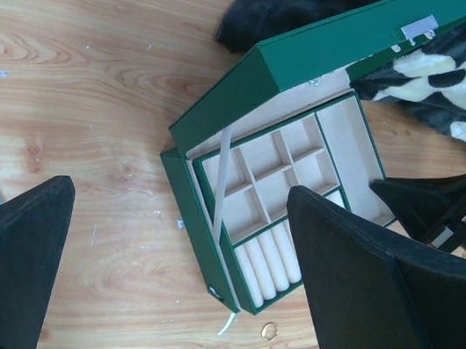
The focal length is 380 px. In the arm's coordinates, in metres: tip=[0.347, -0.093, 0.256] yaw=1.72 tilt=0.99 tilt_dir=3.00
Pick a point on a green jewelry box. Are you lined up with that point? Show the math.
Green jewelry box: at (302, 63)
Where the gripper would land if lowered vertically: (81, 171)
Gap right in the image ≈ 0.080 m
Gap up in the image ≈ 0.065 m
Image right, in the arm's axes = (cos(yaw), sin(yaw)) = (cos(1.72), sin(1.72)) = (-0.149, 0.989)
Image up, in the arm's axes = (-sin(yaw), cos(yaw)) = (-0.989, -0.149)
Move = gap right × image right + gap up × image up = 0.080 × (-0.149, 0.989) + 0.065 × (-0.989, -0.149) = (-0.076, 0.069) m
New position = tip + move = (0.347, -0.093) + (-0.076, 0.069) = (0.271, -0.024) m
Length of the move = √((-0.076)² + 0.069²) = 0.103 m
Lined up (within 0.02 m)? 0.103 ≥ 0.02, so no
